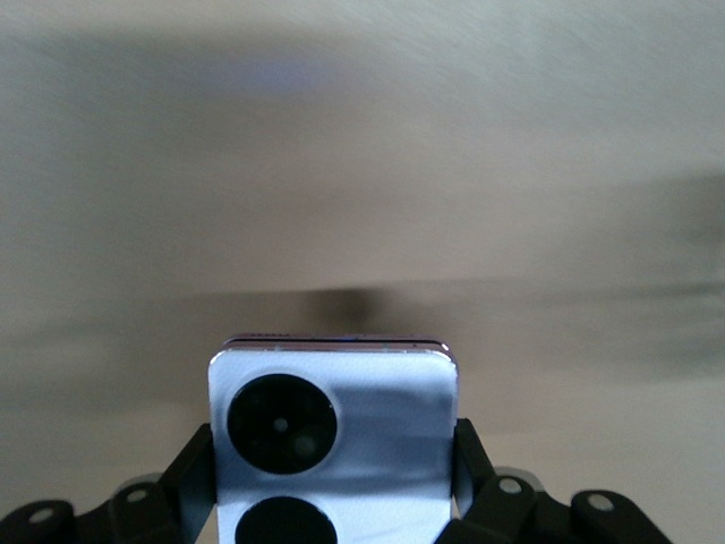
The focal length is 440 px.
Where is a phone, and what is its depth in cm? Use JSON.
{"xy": [333, 427], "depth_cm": 12.7}
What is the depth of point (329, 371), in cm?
12.7
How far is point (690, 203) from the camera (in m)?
0.167
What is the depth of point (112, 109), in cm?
13.9
